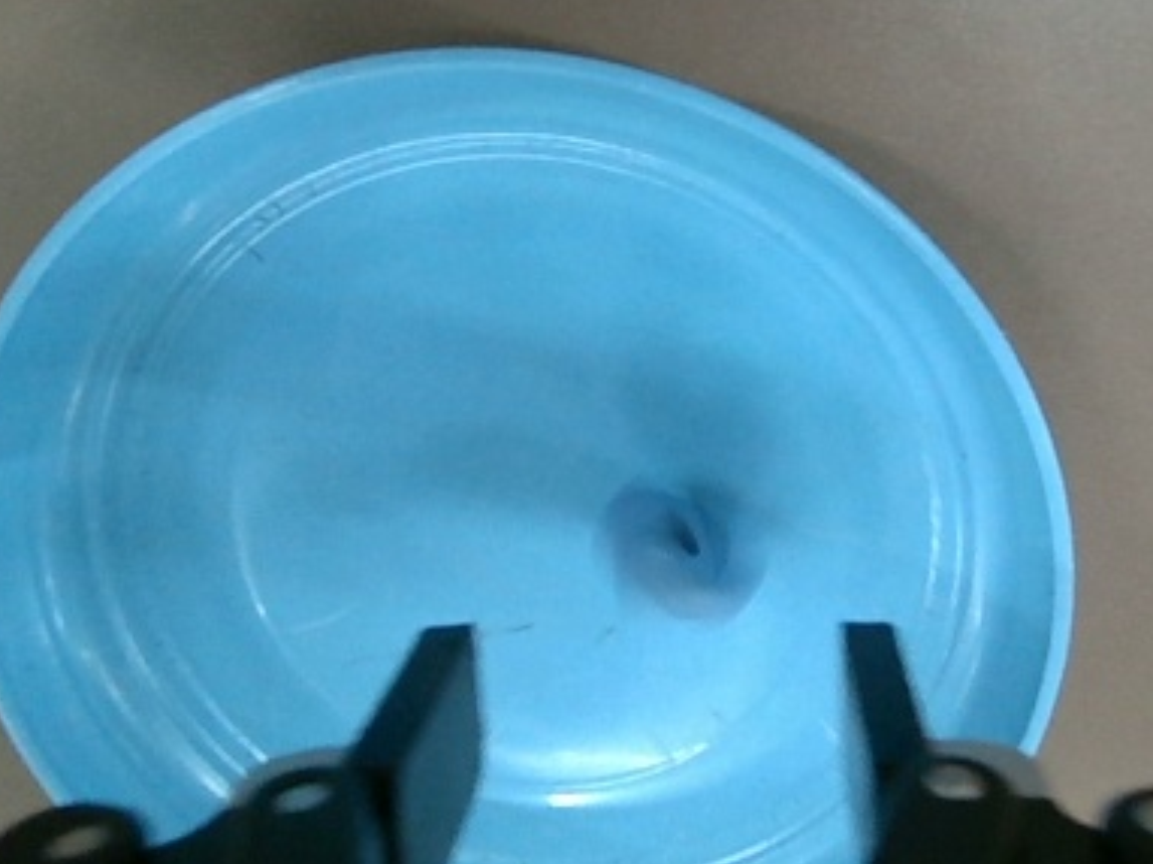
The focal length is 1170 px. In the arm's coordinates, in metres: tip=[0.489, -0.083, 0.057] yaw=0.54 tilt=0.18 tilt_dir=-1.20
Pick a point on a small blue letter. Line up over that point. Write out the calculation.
Small blue letter: pixel (680, 545)
Going straight down, the gripper lands at: (681, 493)
Error right in the picture ≈ -0.001 m
Error up in the picture ≈ -0.011 m
Picture right, in the arm's axes = (cos(yaw), sin(yaw)) = (cos(0.54), sin(0.54)) = (0.858, 0.514)
Picture up, in the arm's axes = (-sin(yaw), cos(yaw)) = (-0.514, 0.858)
Move = error right * picture right + error up * picture up = -0.001 * (0.858, 0.514) + (-0.011) * (-0.514, 0.858) = (0.005, -0.010) m
New position = tip + move = (0.489, -0.083) + (0.005, -0.010) = (0.494, -0.093) m
Distance to move = sqrt(0.005^2 + (-0.010)^2) = 0.011 m
Already lined up (within 0.02 m)? 0.011 < 0.02, so yes
